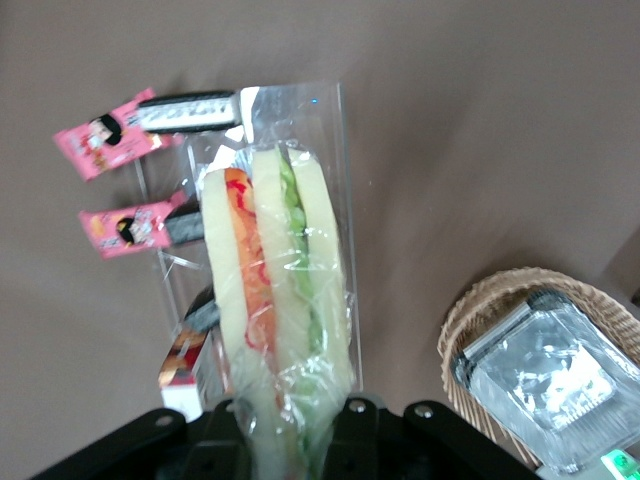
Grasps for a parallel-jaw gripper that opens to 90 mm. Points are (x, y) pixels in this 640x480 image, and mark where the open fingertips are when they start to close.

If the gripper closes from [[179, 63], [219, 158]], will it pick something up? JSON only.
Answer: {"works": true}

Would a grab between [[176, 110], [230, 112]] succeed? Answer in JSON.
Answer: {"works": false, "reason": "too_narrow"}

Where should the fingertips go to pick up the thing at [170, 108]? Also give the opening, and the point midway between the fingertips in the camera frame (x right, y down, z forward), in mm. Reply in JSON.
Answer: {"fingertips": [[194, 80], [205, 143]], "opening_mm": 52, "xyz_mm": [-105, -108, 324]}

